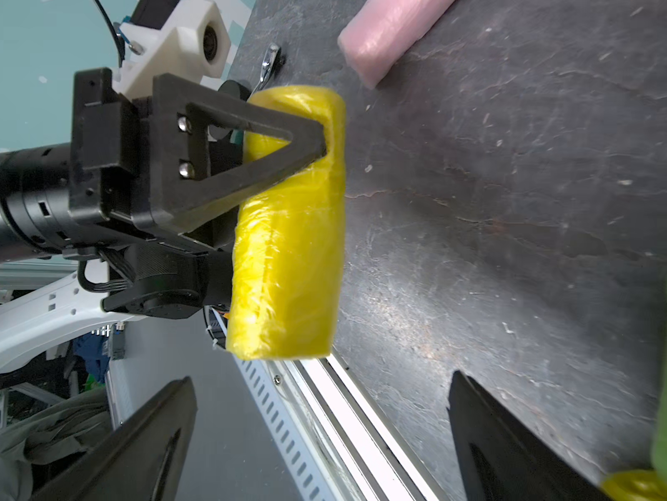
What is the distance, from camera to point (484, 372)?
206mm

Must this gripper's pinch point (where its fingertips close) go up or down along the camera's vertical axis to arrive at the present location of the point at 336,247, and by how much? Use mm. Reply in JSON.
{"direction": "up", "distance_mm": 49}

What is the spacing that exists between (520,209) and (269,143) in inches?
6.86

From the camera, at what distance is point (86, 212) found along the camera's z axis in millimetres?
102

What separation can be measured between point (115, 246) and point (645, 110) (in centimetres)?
31.5

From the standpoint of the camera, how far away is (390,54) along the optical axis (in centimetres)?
24.3

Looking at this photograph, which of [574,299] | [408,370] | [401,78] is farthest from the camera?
[401,78]

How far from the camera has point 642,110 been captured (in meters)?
0.170

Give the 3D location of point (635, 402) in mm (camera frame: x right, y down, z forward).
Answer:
(163, 76, 164)

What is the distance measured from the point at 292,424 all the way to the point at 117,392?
557 mm

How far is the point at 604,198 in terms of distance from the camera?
17.7 centimetres

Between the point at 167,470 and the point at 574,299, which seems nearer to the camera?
the point at 167,470

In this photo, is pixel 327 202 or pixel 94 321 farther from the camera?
pixel 94 321

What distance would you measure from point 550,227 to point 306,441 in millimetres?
277

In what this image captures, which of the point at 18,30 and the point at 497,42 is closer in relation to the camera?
the point at 497,42

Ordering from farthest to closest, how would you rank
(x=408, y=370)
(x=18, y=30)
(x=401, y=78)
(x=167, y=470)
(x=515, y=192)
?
(x=18, y=30)
(x=401, y=78)
(x=408, y=370)
(x=515, y=192)
(x=167, y=470)

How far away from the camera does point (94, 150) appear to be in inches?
4.07

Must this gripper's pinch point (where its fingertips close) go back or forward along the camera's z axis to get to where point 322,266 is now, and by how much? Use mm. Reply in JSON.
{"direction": "forward", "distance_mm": 36}

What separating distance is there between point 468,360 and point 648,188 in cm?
14.0

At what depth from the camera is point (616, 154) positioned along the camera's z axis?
0.576ft

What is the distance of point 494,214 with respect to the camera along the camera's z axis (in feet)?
0.689

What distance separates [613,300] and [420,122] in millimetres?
174

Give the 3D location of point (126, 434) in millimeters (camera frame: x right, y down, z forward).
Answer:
(-48, 39, 63)

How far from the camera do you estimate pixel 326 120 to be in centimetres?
13.9

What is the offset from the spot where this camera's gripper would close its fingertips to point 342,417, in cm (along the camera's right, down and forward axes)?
(1.3, 9.8, 17.3)

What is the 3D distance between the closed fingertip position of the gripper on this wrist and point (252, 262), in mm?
63

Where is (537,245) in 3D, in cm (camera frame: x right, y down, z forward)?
(13.4, -0.3, 19.4)
